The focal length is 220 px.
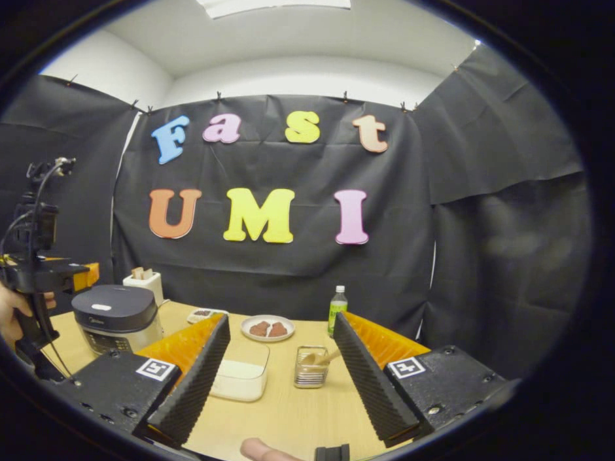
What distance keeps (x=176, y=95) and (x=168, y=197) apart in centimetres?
90.8

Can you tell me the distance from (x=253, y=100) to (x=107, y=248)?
1.352 m

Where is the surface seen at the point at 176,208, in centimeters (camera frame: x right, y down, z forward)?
(-69.0, -14.0, 94.8)

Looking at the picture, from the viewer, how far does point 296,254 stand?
1.036 meters

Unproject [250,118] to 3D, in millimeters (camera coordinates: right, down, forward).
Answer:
(-314, -765, 1045)

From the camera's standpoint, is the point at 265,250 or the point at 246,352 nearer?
the point at 246,352

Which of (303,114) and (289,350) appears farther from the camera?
(303,114)

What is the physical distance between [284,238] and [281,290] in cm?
30.0

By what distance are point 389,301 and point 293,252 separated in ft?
1.985

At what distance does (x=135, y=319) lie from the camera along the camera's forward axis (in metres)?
0.283

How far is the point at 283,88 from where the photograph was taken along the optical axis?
1088 mm

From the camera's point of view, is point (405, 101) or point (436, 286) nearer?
point (436, 286)

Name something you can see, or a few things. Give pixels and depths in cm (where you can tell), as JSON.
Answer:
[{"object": "clear chopstick holder", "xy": [311, 368]}, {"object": "small dish", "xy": [201, 315]}, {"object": "cooker", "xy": [118, 315], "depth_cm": 25.5}]

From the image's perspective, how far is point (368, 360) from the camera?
8.1cm

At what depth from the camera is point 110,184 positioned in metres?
0.779

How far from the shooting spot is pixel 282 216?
41.34 inches

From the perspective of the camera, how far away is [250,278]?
0.995 meters

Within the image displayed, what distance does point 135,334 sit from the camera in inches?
10.86
